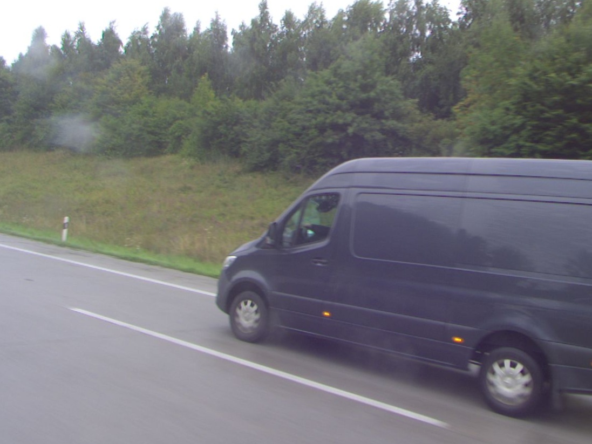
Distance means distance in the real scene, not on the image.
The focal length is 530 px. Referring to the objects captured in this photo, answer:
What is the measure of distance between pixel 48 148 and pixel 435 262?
51514mm

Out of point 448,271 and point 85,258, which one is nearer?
point 448,271

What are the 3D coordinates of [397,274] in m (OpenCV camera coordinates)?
(1.18, 0.59, 6.00)

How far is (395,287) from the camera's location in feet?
19.8

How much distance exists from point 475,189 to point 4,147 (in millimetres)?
57901

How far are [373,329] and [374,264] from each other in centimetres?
73

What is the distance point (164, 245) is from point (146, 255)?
3427mm

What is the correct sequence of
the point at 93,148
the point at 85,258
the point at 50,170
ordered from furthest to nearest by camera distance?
1. the point at 93,148
2. the point at 50,170
3. the point at 85,258

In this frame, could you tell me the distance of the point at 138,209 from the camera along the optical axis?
30109 millimetres

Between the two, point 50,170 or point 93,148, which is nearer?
point 50,170

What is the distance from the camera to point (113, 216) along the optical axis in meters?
29.6

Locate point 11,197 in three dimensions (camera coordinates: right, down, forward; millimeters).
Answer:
(-17679, -1401, 36197)

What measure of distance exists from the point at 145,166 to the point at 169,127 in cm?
473

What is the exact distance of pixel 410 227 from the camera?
19.6 ft

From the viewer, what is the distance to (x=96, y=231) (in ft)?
87.9

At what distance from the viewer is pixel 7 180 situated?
40.6m

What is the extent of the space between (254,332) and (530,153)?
18571 millimetres

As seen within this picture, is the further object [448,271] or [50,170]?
[50,170]

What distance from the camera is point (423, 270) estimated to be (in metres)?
5.82

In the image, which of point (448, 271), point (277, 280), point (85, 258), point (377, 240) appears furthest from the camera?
point (85, 258)

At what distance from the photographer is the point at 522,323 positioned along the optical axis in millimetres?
5059

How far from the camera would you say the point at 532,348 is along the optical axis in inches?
199

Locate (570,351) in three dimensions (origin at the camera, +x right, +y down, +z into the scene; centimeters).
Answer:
(276, 125, 501)
